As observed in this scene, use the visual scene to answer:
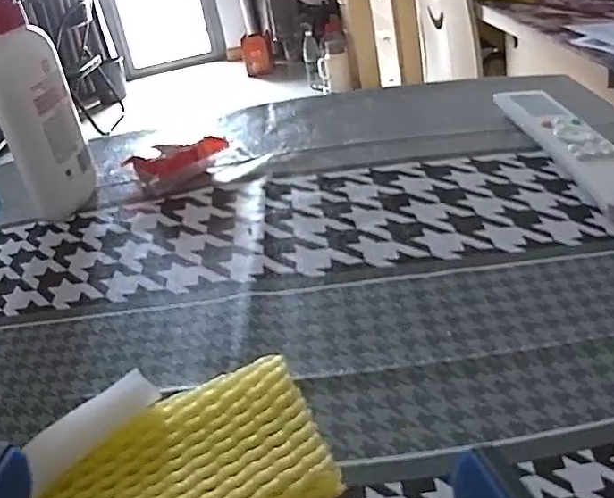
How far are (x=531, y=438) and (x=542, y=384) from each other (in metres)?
0.03

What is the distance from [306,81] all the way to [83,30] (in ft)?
4.36

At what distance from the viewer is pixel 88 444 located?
18.4 centimetres

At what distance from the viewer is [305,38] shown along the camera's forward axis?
10.047 ft

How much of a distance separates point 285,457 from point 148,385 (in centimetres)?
6.3

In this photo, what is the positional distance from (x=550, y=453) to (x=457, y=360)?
2.33 inches

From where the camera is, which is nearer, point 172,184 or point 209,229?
point 209,229

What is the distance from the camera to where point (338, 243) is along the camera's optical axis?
0.30 metres

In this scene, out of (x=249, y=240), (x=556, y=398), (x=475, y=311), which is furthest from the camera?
(x=249, y=240)

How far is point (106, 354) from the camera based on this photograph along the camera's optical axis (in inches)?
9.88

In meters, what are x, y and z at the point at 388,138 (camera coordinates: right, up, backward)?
(0.063, 0.084, -0.412)

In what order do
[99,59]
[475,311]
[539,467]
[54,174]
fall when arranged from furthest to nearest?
1. [99,59]
2. [54,174]
3. [475,311]
4. [539,467]

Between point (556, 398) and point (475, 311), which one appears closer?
point (556, 398)

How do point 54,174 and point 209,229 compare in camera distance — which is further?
point 54,174

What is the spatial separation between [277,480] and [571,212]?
235 mm

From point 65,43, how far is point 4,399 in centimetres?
312.2

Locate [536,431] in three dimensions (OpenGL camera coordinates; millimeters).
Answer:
(88, -66, -185)

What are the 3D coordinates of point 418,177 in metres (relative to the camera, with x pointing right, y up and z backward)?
(0.074, 0.048, -0.357)

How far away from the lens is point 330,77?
108.56 inches

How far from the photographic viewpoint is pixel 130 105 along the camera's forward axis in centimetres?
321.7

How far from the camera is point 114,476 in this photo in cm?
17.9

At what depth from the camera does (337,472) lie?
0.17m

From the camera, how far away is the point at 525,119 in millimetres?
382
